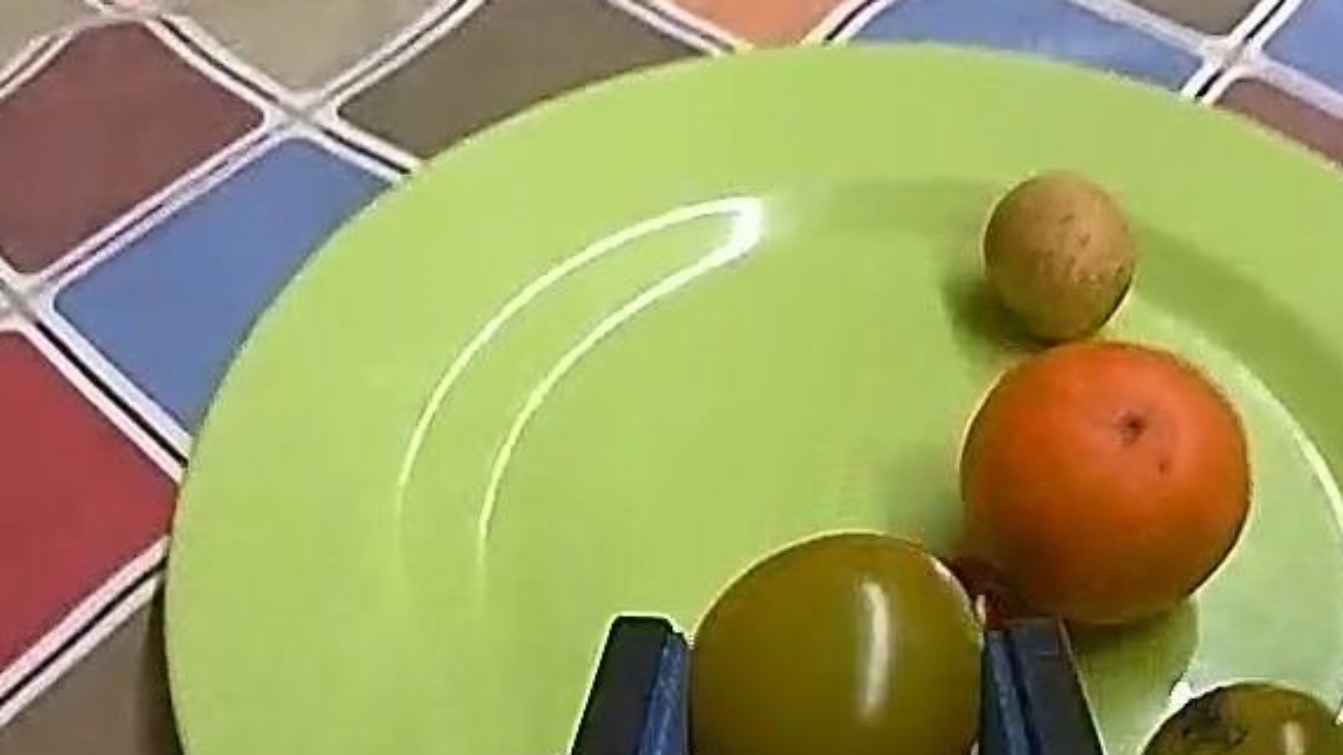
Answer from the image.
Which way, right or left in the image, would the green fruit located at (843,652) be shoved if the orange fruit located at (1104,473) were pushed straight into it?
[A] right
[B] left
B
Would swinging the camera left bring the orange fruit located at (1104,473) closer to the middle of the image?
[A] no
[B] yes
A
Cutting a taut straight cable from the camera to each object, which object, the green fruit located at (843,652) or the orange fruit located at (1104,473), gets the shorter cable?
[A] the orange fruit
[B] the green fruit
B
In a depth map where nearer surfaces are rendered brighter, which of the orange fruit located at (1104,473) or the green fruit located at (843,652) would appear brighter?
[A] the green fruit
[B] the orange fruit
A
